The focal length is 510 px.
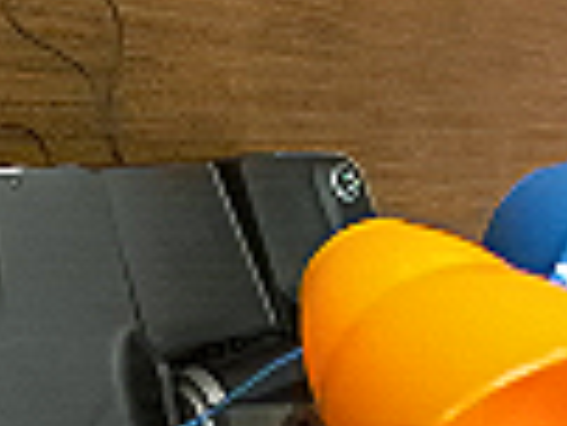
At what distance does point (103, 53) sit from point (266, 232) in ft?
1.329

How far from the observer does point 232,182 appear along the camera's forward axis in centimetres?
68.9

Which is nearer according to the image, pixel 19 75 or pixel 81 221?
pixel 81 221

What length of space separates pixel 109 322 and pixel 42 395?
8.9cm

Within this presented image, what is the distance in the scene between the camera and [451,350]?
12.6 cm

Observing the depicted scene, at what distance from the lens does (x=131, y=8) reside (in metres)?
0.850

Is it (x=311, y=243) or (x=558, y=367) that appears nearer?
(x=558, y=367)

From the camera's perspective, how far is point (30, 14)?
793mm

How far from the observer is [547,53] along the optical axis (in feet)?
4.744

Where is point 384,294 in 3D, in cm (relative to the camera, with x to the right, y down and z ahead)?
(3.0, 2.4, 15.6)

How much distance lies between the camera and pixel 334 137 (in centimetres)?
97.5

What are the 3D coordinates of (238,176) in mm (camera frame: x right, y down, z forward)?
(-62, -50, 684)

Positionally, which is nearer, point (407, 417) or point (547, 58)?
point (407, 417)

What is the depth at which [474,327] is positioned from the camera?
129 mm

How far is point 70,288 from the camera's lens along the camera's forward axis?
49.2 centimetres

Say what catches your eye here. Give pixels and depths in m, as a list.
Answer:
- orange bowl [474,361]: 0.122 m

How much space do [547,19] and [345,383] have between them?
5.354 ft

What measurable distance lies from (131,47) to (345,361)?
78.6 cm
